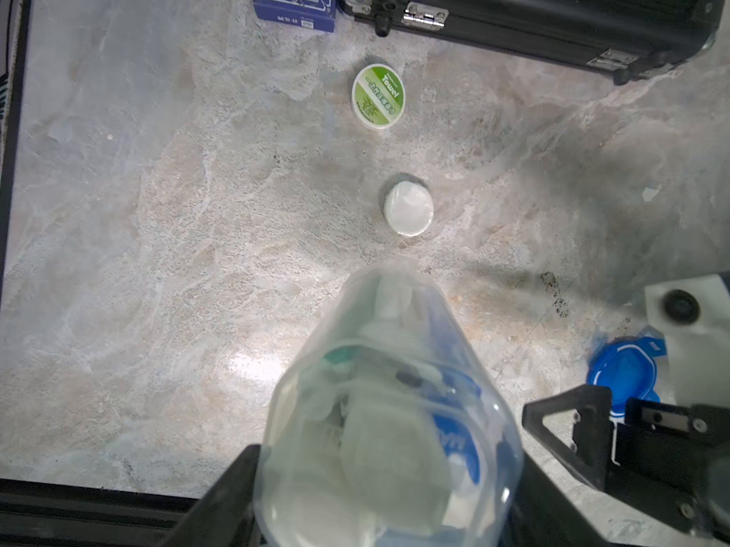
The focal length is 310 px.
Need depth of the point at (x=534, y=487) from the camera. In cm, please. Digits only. 7.1
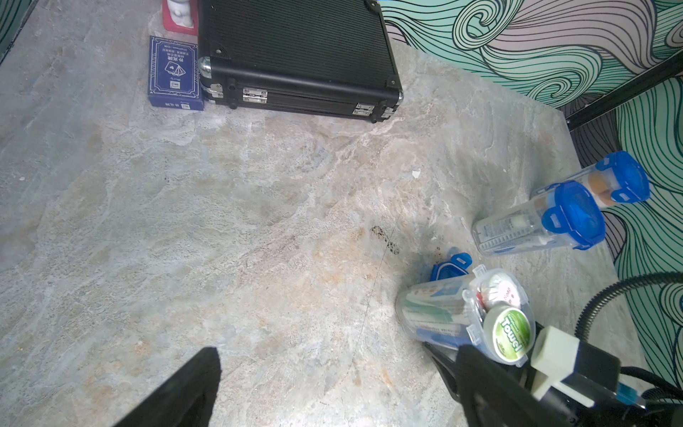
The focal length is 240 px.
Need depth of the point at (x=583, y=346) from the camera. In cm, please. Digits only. 19.8
